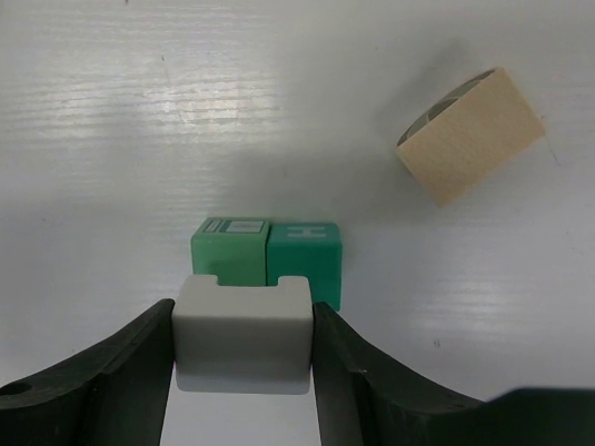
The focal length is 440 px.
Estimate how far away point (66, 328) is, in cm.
22.5
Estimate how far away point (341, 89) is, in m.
0.17
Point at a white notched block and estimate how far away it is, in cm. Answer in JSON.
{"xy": [241, 337], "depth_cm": 13.4}
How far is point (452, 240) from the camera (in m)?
0.19
